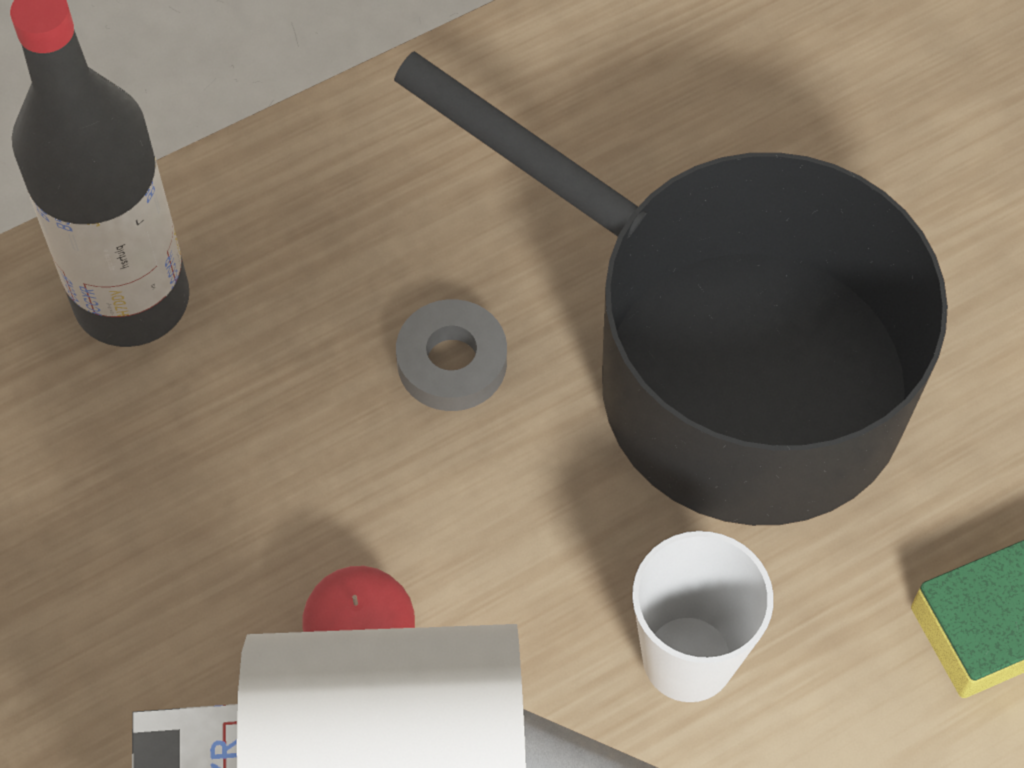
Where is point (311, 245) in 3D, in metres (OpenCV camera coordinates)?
(-0.131, -0.091, 1.367)

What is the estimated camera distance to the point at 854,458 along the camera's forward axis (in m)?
1.211

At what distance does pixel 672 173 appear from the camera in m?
1.394

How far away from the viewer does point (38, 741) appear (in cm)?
121.5

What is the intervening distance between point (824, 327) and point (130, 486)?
0.449 m

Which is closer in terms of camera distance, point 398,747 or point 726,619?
point 398,747

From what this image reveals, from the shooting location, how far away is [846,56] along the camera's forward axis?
143.8 cm

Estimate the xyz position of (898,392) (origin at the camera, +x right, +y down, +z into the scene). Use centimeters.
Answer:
(24.4, 0.5, 131.6)

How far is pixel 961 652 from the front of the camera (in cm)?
120.2

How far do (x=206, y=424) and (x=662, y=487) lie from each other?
28.8 centimetres

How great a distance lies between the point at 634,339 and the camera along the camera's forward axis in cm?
133.2

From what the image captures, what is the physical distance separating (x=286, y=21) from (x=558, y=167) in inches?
43.22

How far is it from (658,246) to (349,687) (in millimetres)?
688

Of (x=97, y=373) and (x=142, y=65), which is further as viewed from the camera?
(x=142, y=65)

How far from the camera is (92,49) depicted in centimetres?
226.0

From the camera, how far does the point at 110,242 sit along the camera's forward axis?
122.0cm
